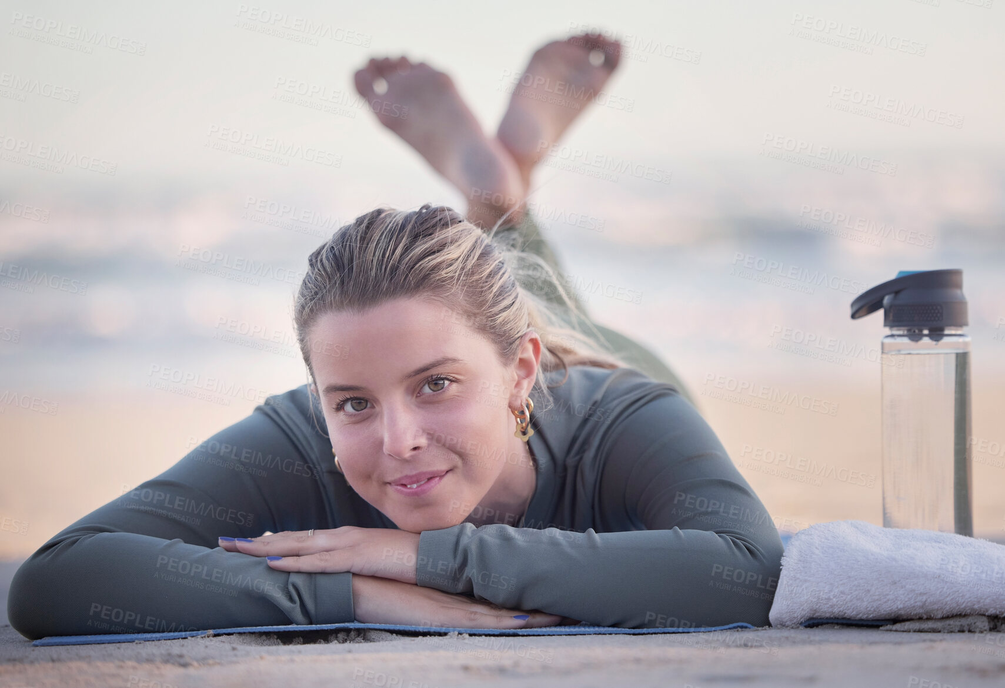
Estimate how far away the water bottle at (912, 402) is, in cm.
244.7
